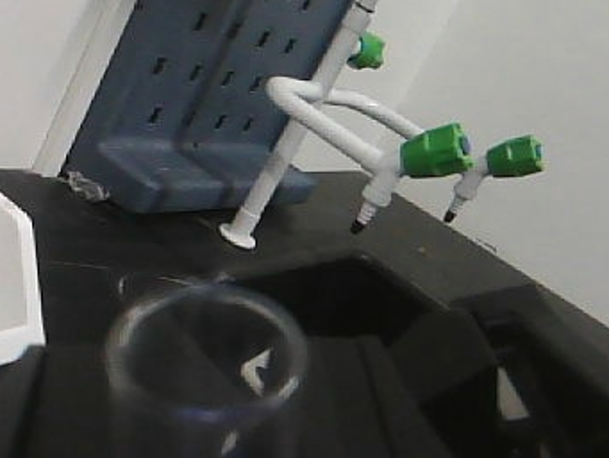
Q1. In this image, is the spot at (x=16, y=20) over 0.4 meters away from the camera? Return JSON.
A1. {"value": true}

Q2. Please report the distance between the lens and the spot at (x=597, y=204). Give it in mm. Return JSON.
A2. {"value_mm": 1455}

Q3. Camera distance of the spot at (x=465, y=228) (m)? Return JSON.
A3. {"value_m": 1.550}

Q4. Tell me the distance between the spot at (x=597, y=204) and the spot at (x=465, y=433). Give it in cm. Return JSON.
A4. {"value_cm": 128.0}

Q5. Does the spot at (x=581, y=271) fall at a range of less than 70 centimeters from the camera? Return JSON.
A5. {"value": false}

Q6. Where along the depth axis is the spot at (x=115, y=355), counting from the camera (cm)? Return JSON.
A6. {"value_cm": 9.7}

